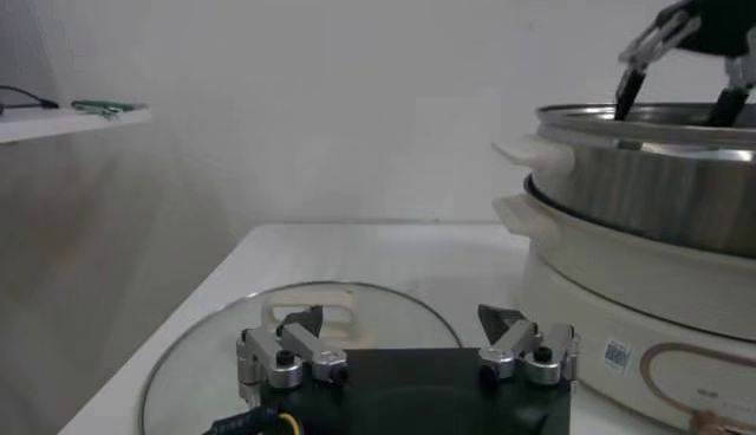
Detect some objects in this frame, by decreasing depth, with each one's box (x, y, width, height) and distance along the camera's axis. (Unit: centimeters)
1. white wall shelf: [0, 108, 151, 36]; 37.9 cm
2. glass pot lid: [139, 281, 322, 154]; 33.5 cm
3. white electric cooker: [494, 105, 262, 328]; 25.0 cm
4. stainless steel steamer pot: [501, 104, 255, 154]; 23.7 cm

